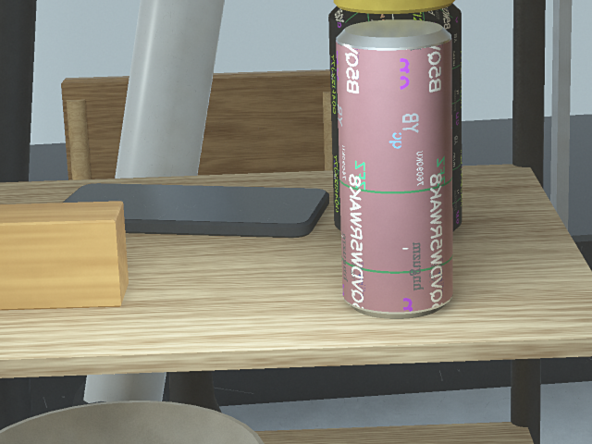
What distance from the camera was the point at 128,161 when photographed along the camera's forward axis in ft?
3.822

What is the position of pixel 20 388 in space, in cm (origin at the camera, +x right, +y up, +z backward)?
(-23.6, -14.2, -137.5)

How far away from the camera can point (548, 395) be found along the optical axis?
156.3cm

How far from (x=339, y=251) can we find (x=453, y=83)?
10.7cm

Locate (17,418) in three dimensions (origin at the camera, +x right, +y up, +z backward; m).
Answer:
(-0.240, -0.169, -1.376)

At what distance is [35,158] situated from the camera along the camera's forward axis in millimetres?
5313

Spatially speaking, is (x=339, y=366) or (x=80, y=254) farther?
(x=339, y=366)

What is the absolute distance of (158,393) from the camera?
1226 millimetres

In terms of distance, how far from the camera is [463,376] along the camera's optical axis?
1579mm

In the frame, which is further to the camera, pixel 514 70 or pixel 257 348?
pixel 514 70

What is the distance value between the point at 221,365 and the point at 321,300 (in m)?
0.079

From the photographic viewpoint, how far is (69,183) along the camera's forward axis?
1.001 meters

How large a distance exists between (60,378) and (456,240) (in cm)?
75.7

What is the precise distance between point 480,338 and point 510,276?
0.087 metres

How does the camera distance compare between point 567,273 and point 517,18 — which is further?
point 517,18

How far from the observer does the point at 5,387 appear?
53.63 inches

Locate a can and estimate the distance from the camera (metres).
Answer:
(396, 166), 0.728 metres

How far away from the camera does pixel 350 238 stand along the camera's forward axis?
75.1cm
